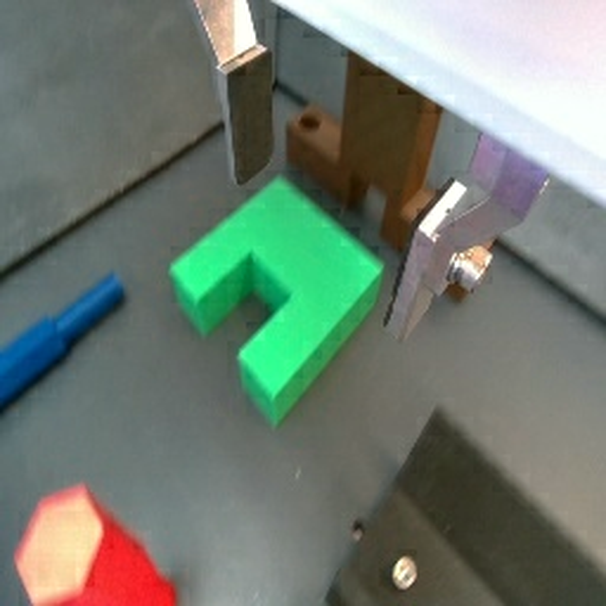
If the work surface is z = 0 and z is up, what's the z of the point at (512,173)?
156 millimeters
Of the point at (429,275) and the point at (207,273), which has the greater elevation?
the point at (429,275)
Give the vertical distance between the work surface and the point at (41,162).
37 millimeters
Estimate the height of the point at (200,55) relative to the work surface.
43 millimeters
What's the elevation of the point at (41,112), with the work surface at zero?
55 millimeters
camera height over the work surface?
212 millimeters
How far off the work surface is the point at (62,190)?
22 millimeters
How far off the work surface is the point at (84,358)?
0 millimeters
